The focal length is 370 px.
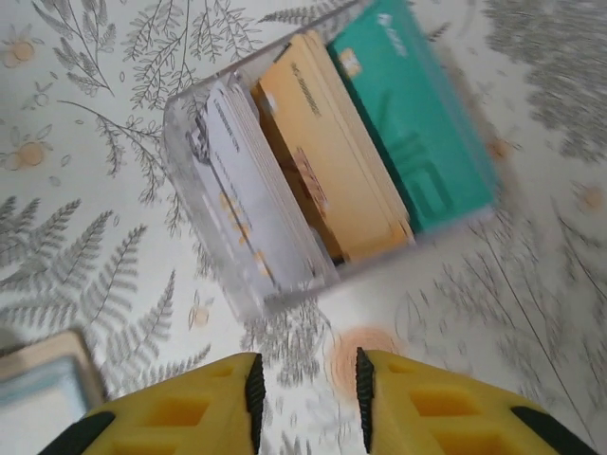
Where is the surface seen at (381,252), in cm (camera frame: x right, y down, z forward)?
(3.0, 1.0, 14.8)

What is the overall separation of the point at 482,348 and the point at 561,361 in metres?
0.05

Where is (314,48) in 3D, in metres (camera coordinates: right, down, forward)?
(0.003, -0.071, 0.146)

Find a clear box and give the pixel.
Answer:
(191, 123)

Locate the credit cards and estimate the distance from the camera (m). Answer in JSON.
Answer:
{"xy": [323, 161], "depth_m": 0.153}

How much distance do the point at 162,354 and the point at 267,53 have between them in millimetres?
155

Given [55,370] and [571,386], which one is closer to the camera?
[55,370]

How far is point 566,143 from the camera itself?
0.22 meters

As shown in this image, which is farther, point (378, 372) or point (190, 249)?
point (190, 249)

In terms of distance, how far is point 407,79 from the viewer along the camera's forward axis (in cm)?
14.3

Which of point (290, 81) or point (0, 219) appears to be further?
point (0, 219)

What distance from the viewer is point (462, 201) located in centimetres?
14.2

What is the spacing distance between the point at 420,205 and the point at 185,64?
15.1 cm

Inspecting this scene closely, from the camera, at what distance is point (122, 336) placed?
7.48 inches

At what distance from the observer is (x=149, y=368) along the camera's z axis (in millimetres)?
189

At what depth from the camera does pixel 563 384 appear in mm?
204

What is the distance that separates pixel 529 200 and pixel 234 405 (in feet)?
0.69

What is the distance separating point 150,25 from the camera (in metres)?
0.21

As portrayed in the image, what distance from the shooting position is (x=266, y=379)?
19.3cm
